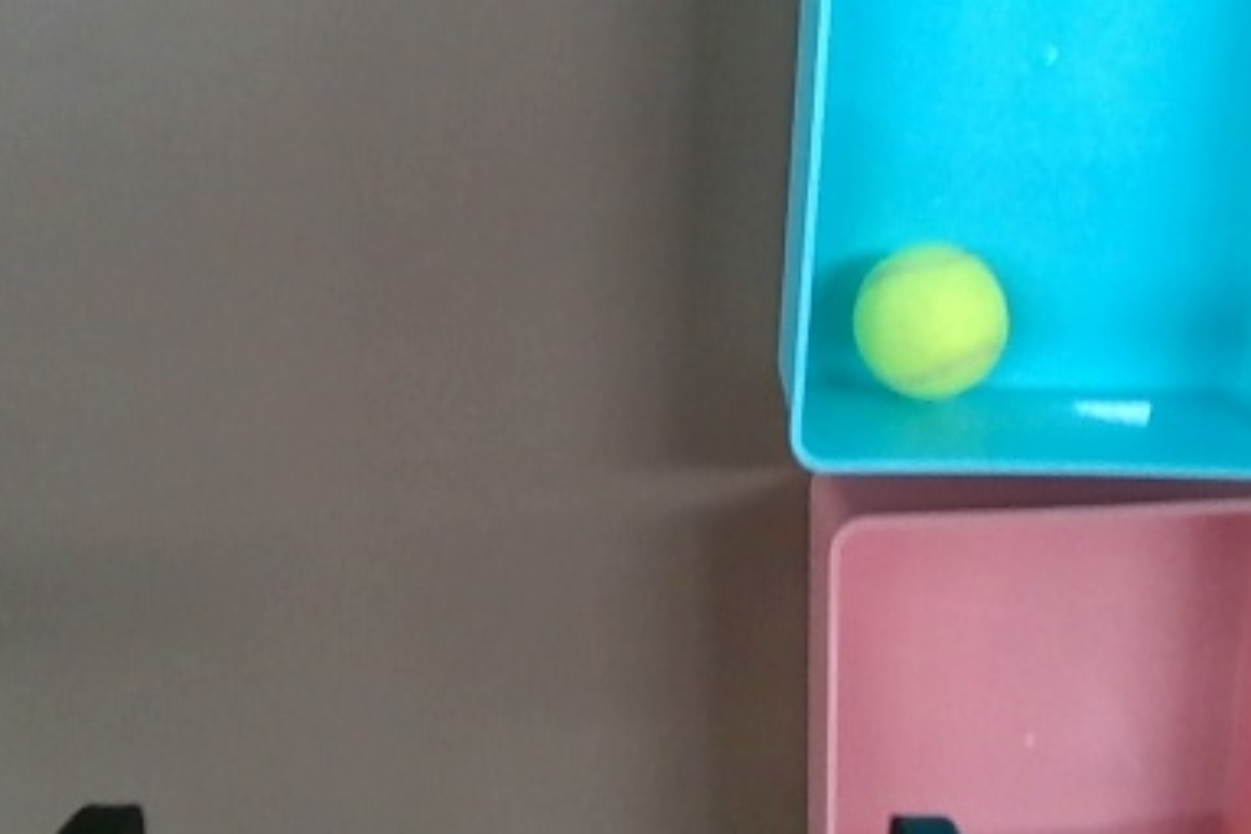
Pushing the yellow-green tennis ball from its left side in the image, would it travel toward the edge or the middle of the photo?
the edge
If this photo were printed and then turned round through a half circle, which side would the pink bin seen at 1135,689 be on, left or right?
left
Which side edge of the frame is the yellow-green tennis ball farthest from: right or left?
left
